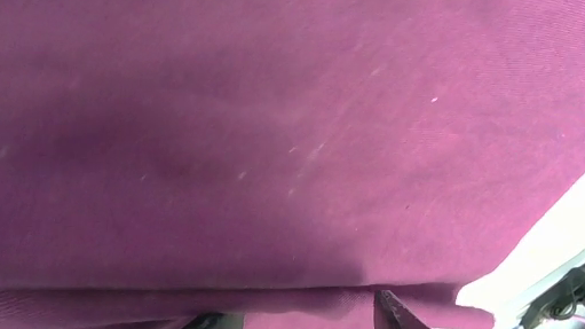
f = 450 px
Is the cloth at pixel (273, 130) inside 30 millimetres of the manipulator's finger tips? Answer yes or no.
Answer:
no
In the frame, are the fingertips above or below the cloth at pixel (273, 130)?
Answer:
below
